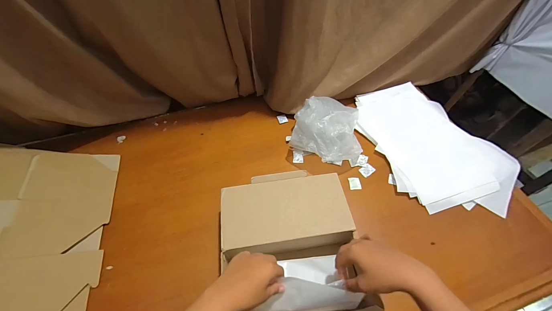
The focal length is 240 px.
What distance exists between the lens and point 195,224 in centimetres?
59.5

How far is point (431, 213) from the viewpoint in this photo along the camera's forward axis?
0.588 meters

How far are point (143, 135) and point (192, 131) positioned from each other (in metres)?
0.149

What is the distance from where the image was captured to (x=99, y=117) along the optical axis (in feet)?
2.280

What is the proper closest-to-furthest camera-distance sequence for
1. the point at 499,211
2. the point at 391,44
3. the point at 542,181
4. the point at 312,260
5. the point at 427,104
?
1. the point at 312,260
2. the point at 499,211
3. the point at 391,44
4. the point at 427,104
5. the point at 542,181

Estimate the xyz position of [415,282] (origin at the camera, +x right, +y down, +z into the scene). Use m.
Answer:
(0.175, 0.159, 0.301)

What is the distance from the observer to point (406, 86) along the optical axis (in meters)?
0.810

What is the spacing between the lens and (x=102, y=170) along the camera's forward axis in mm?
646

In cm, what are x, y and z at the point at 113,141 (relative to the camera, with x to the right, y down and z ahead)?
(-49.3, -4.2, 72.8)

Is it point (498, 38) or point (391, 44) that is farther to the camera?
point (498, 38)

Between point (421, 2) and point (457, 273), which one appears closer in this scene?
point (457, 273)

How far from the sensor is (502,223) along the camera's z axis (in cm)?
57.5

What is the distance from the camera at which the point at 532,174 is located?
4.003 ft

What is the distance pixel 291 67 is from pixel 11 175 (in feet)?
2.452

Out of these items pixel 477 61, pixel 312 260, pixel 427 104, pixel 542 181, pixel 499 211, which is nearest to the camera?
pixel 312 260

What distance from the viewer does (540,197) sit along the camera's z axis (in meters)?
1.388

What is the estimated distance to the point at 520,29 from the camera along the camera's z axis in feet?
2.507

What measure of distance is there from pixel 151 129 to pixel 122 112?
93 mm

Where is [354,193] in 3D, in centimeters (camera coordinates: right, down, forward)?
(20.7, 9.9, 63.3)

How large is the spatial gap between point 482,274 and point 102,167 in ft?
3.130

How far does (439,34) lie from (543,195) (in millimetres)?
1389

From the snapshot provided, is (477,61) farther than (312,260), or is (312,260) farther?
(477,61)

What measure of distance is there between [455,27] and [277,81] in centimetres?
54.7
